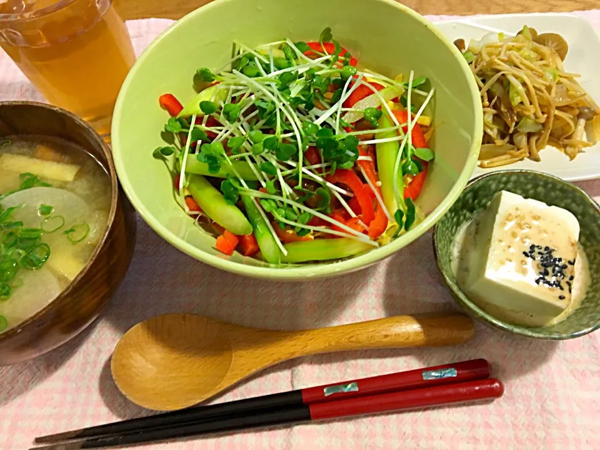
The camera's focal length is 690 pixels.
How far off is the red lacquer chopstick at pixel column 292, row 400 from whoever took this picture? Roughly is fine.

32 centimetres.

how wide the block of tofu at pixel column 523, row 255 is? Roughly is fine.

5 centimetres.

Tell me how far it is between the red lacquer chopstick at pixel column 292, row 400 and the block of tofu at pixel column 523, row 255. Roughly is fine.

13 centimetres.

